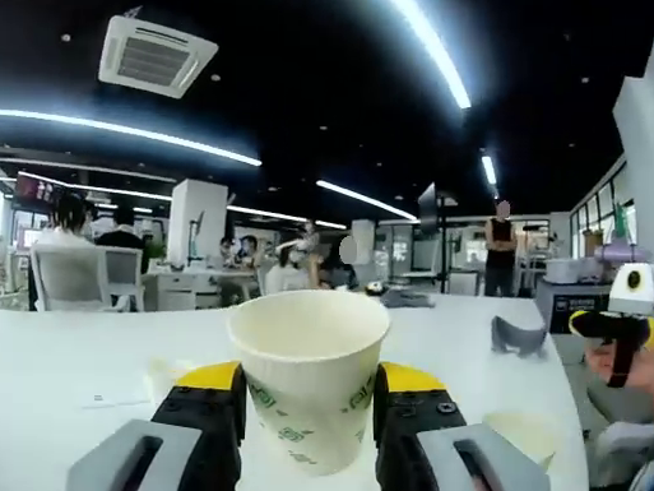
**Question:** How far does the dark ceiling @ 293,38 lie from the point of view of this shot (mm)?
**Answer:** It's roughly 1786 millimetres from the lens.

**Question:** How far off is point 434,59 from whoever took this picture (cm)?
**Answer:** About 166.1 centimetres.

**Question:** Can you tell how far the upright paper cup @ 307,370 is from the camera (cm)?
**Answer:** The depth is 8.3 centimetres.

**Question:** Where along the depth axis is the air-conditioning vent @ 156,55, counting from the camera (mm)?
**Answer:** Around 1417 millimetres.

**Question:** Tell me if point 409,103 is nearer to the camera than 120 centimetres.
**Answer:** no

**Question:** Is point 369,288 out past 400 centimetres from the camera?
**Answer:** no

